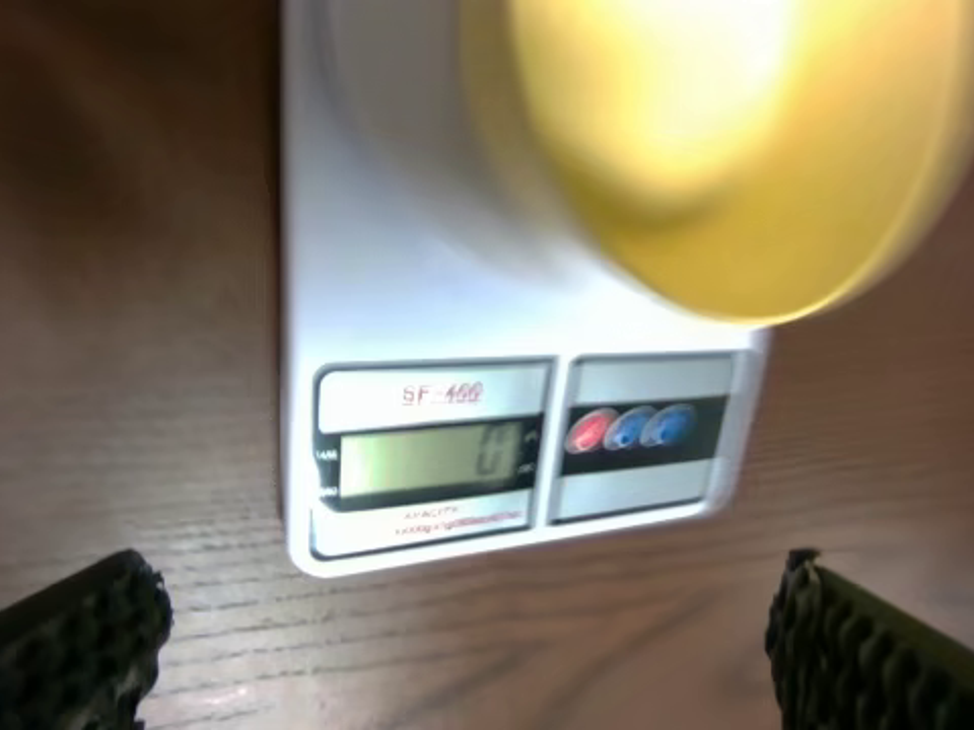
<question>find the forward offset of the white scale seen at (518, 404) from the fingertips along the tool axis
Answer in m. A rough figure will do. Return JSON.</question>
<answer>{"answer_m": 0.09}</answer>
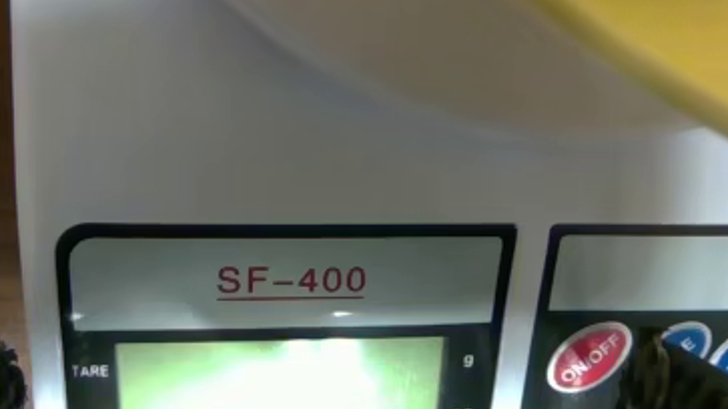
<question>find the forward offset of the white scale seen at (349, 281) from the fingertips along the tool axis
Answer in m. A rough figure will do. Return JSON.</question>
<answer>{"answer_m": 0.01}</answer>
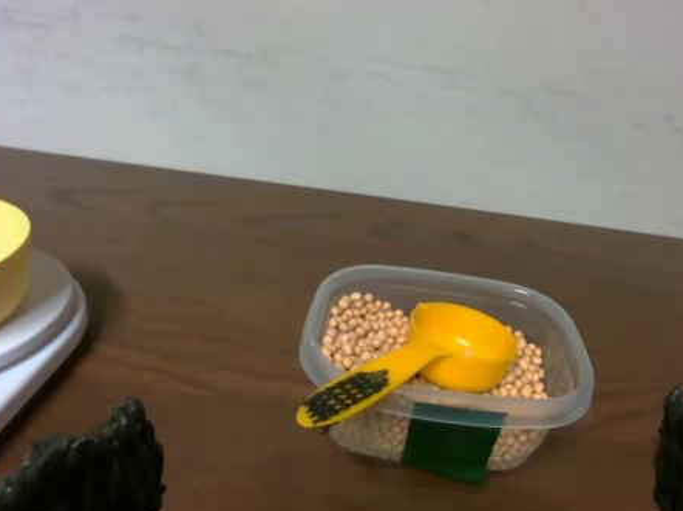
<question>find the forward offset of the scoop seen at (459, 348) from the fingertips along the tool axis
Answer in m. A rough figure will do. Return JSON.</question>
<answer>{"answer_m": 0.17}</answer>
